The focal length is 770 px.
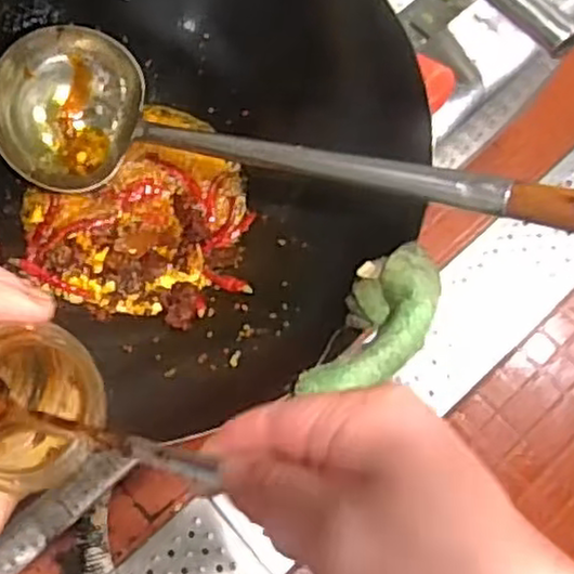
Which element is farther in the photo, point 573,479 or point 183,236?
point 573,479

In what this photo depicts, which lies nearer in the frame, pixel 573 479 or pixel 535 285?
pixel 573 479

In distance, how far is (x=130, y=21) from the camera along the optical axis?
0.629 m

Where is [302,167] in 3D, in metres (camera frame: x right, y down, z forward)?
(0.010, -0.086, 0.544)

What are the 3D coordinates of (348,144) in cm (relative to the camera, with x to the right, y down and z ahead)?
(4.7, -11.2, 60.1)

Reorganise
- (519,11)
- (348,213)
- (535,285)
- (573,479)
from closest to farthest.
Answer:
(348,213), (519,11), (573,479), (535,285)

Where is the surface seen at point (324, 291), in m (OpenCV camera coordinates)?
(0.025, 0.002, 0.543)

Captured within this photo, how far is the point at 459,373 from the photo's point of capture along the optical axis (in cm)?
152.7

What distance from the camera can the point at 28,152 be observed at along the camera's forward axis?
1.967ft

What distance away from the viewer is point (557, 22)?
0.669m

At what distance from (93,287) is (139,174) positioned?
0.105 meters

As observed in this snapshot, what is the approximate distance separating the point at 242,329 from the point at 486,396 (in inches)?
42.69

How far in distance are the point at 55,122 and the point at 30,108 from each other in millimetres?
54

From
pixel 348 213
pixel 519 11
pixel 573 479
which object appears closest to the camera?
pixel 348 213

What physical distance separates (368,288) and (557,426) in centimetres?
115.7

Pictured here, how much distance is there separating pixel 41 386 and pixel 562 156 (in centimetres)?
158.6

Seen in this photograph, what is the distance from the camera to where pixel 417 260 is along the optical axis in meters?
0.490

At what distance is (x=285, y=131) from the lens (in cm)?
63.5

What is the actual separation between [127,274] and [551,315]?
47.98 inches

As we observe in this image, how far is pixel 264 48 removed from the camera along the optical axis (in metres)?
0.616

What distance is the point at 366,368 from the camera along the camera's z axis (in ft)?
1.411

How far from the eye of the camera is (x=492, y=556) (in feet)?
0.702

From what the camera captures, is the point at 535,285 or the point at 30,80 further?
the point at 535,285
